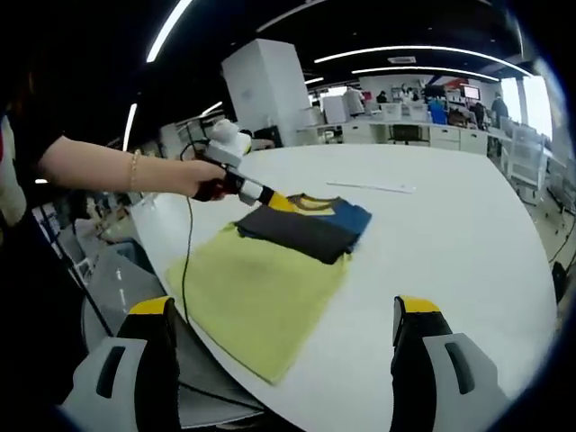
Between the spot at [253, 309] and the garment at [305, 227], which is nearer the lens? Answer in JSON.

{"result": "spot at [253, 309]"}

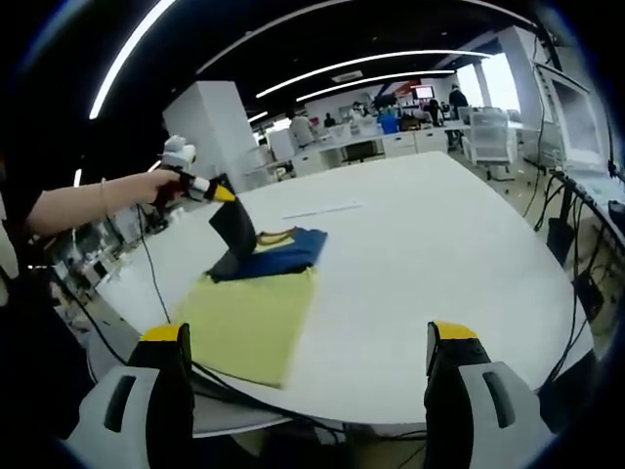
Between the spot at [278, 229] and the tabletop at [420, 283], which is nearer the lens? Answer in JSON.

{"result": "tabletop at [420, 283]"}

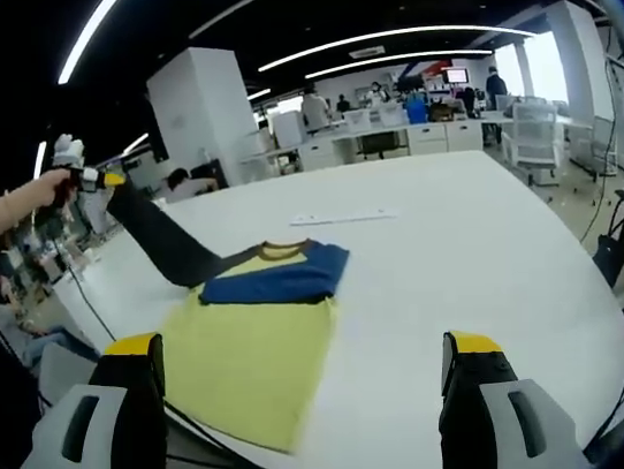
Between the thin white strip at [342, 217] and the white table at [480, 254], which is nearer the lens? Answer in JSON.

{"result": "white table"}

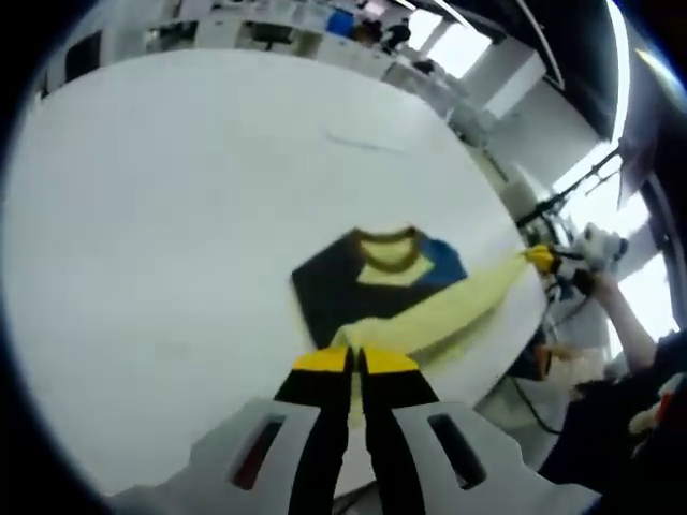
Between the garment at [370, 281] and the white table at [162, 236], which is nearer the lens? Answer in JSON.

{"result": "white table"}

